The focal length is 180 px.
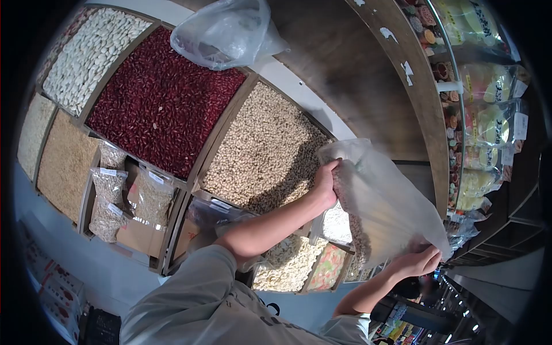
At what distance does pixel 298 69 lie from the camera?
0.485 meters

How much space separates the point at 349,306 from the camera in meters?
0.360

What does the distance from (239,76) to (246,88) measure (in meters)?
0.050

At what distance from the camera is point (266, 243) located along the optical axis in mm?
364

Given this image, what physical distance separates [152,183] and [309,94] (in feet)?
1.924

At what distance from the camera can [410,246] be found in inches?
10.45

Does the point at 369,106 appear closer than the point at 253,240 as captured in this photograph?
No

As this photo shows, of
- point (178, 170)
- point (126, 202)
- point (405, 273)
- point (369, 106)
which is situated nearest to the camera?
point (405, 273)

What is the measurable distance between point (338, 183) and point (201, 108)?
0.365 m

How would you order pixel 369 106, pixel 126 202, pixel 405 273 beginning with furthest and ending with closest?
pixel 369 106 > pixel 126 202 > pixel 405 273

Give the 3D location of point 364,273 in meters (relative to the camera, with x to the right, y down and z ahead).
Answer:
(0.704, 0.781, 1.282)

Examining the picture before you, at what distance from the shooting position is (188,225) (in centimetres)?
53.5

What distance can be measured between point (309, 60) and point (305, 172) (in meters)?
0.349

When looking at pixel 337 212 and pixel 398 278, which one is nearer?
pixel 398 278

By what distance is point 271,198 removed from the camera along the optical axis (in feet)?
1.496

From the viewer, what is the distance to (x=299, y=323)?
1.675 meters

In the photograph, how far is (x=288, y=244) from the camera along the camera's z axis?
2.237 feet

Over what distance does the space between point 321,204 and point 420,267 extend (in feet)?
0.833

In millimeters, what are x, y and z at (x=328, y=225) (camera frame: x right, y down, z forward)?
(157, 150, 610)

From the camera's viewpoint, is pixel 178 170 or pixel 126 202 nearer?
pixel 178 170

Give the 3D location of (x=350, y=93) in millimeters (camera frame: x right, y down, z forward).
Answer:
(233, -322, 531)

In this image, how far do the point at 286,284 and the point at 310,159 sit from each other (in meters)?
0.562

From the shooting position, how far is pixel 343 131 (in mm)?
641
